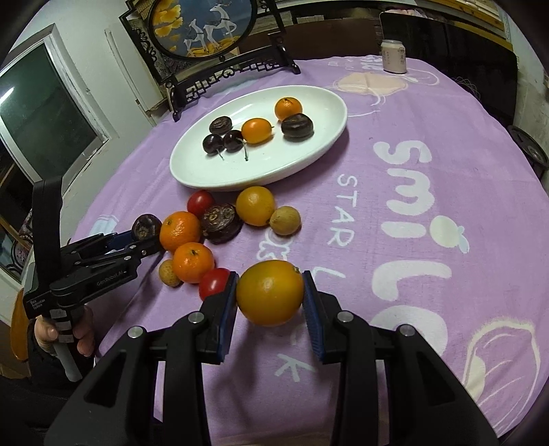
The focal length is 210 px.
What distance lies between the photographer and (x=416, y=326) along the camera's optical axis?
0.106 meters

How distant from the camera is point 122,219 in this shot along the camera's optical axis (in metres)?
0.279

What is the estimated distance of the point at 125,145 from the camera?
1097 mm

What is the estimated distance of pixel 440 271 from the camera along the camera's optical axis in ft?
0.390

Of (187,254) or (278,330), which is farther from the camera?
(187,254)

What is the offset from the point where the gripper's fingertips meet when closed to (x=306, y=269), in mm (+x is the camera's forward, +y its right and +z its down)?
(30, 25, -2)

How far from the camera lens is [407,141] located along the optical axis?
206mm

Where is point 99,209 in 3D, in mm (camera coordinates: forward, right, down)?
(340, -372, -30)

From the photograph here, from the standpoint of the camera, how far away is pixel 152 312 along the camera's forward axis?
0.554ft

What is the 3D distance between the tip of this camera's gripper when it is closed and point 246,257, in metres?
0.058

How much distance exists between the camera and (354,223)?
0.557 feet

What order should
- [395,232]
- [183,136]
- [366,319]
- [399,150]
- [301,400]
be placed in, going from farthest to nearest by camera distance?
[183,136] → [399,150] → [395,232] → [366,319] → [301,400]

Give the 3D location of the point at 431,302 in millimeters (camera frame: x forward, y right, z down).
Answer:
(111, 113, 56)

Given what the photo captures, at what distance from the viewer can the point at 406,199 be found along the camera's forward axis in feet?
0.541

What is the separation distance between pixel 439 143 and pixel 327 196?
0.173 metres

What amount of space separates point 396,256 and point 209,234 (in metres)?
0.162

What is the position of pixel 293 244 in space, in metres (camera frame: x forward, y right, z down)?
(0.176, 0.018, 0.017)

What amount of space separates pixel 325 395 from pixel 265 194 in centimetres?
16.3

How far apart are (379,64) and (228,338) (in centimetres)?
68.7

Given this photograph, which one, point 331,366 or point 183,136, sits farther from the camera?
point 183,136

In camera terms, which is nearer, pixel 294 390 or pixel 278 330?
pixel 294 390

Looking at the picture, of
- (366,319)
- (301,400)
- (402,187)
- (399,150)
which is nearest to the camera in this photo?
(301,400)

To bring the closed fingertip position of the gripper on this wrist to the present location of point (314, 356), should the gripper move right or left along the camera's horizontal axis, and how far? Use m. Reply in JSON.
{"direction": "right", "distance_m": 0.026}

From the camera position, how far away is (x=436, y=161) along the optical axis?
0.175m

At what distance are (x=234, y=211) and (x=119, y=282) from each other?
4.82 inches

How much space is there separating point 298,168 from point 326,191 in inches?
1.39

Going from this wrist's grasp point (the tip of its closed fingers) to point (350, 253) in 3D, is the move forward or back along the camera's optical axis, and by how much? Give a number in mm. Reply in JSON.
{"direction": "forward", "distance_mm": 26}
